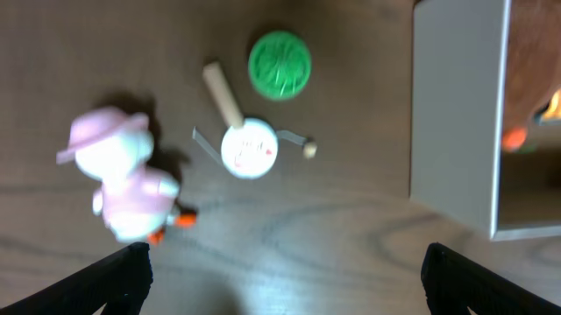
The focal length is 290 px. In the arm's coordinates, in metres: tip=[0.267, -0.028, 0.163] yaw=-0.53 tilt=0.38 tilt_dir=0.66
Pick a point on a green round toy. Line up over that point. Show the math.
Green round toy: pixel (279, 56)
Where the gripper would land: (254, 176)
Gap right in the picture ~ 0.019 m
Gap up in the picture ~ 0.100 m
Picture right, in the arm's axes = (cos(yaw), sin(yaw)) = (cos(-0.53), sin(-0.53)) = (0.863, -0.506)
Picture up, in the arm's axes = (-sin(yaw), cos(yaw)) = (0.506, 0.863)
Move = gap right * picture right + gap up * picture up = 0.019 * (0.863, -0.506) + 0.100 * (0.506, 0.863) = (0.067, 0.077) m
New position = tip + move = (0.267, -0.028) + (0.067, 0.077) = (0.334, 0.049) m
Distance to move = sqrt(0.067**2 + 0.077**2) = 0.102 m
Lined up already (within 0.02 m)? 0.102 >= 0.02, so no
